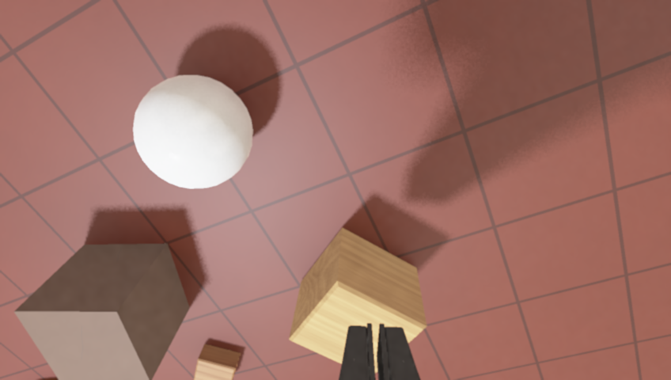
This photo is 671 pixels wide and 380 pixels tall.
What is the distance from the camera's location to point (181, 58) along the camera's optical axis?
144mm

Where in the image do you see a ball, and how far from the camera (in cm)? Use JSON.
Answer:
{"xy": [193, 131], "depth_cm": 11.8}

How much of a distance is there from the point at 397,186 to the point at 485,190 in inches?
1.46

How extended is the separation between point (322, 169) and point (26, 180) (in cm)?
13.8

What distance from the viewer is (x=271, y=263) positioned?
0.190m

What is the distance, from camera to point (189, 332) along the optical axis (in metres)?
0.220

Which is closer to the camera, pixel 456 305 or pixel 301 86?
pixel 301 86

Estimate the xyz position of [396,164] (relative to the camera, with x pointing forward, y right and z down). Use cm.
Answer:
(15.9, 2.6, -1.1)

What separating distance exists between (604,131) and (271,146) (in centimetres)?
13.1

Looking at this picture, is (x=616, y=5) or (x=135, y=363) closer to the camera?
(x=616, y=5)

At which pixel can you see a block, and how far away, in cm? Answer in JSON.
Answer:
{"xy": [355, 296], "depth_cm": 14.6}

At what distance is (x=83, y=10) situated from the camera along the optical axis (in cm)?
13.8

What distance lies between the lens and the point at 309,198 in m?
0.170

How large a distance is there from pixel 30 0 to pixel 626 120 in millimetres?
224

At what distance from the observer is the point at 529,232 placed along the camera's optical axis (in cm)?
17.1

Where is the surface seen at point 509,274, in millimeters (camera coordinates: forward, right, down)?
(184, 84, 41)

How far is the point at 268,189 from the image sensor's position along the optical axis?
0.170 metres

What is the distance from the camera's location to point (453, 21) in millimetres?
132

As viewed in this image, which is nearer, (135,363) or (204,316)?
(135,363)
